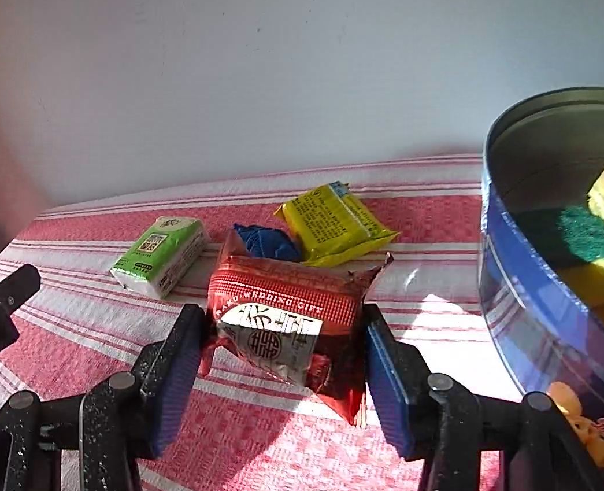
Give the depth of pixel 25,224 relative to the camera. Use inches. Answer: About 18.6 in.
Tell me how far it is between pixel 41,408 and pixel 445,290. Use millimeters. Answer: I get 195 mm.
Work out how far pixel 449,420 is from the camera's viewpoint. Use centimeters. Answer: Roughly 6.7 cm.
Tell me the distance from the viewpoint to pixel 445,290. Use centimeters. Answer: Roughly 19.2 cm from the viewpoint.
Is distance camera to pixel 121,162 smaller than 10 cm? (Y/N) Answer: N
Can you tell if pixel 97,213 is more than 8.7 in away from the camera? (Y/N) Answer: Y
